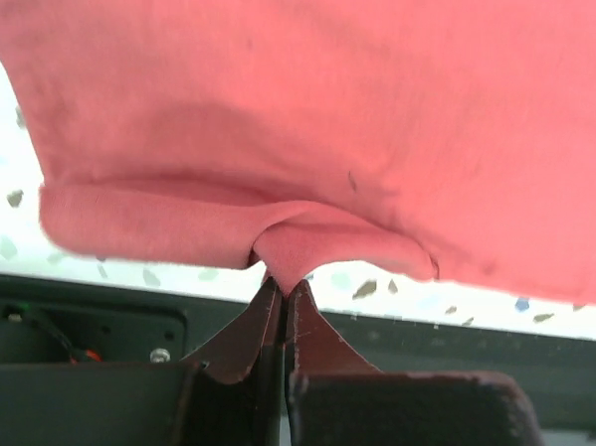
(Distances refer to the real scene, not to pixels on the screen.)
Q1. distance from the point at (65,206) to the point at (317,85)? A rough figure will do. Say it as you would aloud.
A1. Thirteen centimetres

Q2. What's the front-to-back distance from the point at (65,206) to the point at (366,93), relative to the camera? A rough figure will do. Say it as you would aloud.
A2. Four centimetres

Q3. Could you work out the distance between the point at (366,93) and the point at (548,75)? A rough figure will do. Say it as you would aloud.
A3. Ten centimetres

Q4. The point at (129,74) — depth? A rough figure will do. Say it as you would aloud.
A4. Nineteen centimetres

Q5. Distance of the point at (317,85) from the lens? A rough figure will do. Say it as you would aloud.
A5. Twenty centimetres

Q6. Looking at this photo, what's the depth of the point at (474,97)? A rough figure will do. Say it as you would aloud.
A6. Twenty-one centimetres

